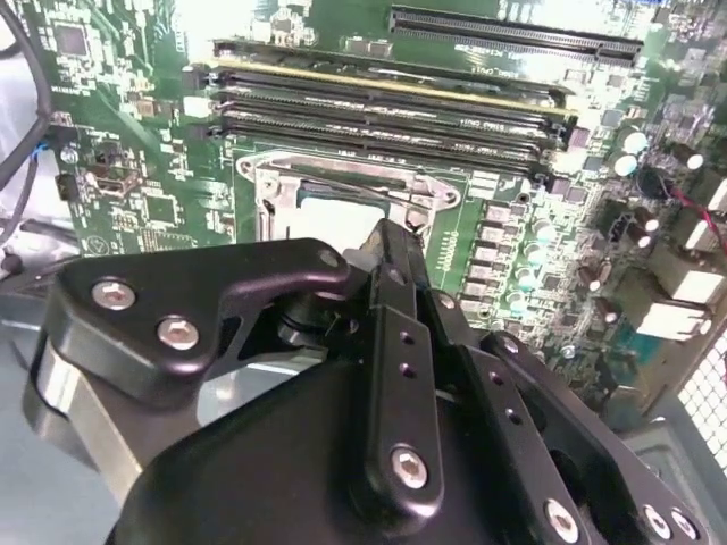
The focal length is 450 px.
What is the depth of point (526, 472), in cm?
7.1
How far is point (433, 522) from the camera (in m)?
0.064
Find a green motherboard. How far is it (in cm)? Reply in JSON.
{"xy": [511, 130], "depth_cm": 18.6}
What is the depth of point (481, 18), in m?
0.161
